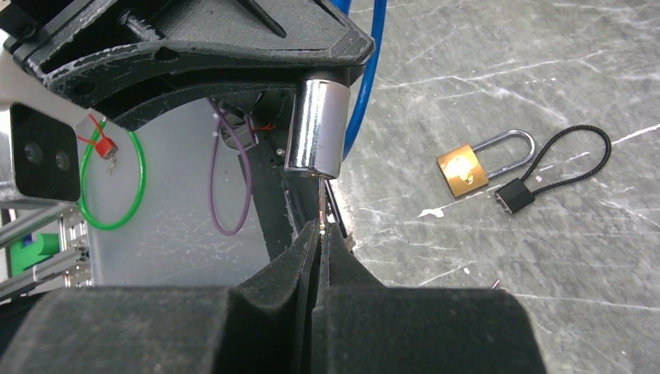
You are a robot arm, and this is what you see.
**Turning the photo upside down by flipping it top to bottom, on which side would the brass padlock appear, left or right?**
right

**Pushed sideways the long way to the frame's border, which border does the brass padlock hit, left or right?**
left

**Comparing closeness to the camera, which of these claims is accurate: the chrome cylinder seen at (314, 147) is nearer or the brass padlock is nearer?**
the chrome cylinder is nearer

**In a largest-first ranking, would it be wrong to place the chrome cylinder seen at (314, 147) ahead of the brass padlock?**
yes

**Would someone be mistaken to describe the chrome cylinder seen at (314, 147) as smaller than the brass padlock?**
no

